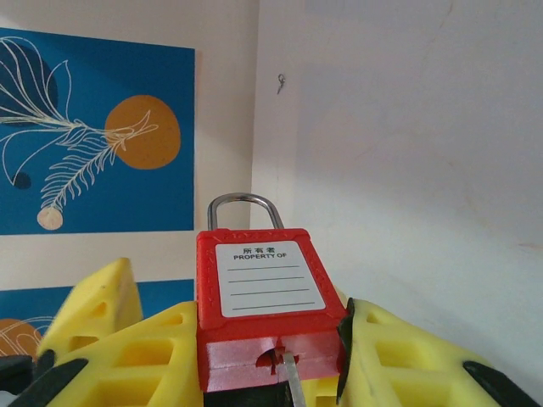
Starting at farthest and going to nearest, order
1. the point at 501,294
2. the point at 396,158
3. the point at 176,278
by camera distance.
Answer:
the point at 176,278 > the point at 396,158 > the point at 501,294

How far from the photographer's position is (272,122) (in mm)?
596

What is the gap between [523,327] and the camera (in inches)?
6.48

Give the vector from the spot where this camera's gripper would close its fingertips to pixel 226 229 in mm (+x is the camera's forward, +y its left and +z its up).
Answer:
(19, 16, 25)

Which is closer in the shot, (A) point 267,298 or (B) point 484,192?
(A) point 267,298

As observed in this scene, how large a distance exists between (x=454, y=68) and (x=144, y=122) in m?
0.662

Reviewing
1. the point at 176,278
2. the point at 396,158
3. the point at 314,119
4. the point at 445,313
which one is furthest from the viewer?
the point at 176,278

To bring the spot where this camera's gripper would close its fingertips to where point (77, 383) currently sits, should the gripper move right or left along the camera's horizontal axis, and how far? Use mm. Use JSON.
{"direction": "left", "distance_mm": 34}

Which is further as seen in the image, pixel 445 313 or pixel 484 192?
pixel 445 313

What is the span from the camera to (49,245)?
28.78 inches

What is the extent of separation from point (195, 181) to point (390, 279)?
589 mm

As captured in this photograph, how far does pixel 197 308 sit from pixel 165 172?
71.6 centimetres

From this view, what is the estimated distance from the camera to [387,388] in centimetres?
5.7

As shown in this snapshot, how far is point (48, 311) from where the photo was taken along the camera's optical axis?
2.476 ft

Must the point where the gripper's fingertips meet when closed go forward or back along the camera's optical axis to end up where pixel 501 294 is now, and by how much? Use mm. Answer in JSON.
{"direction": "forward", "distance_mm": 81}

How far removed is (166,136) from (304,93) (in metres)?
0.406

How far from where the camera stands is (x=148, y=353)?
68 millimetres

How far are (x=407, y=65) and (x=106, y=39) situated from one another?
665mm

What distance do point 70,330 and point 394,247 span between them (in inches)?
8.80

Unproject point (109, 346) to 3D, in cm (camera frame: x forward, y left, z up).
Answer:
(6.8, 3.3, -2.9)

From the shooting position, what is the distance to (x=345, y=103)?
338mm

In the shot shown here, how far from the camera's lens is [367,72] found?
29.8 cm

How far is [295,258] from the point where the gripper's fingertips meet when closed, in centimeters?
2.0

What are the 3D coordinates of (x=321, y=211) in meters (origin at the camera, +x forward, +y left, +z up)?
(0.397, -0.061, -0.010)

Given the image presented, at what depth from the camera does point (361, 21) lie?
30.9 cm

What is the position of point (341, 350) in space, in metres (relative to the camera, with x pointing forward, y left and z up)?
(0.075, -0.016, -0.033)

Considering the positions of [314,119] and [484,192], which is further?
[314,119]
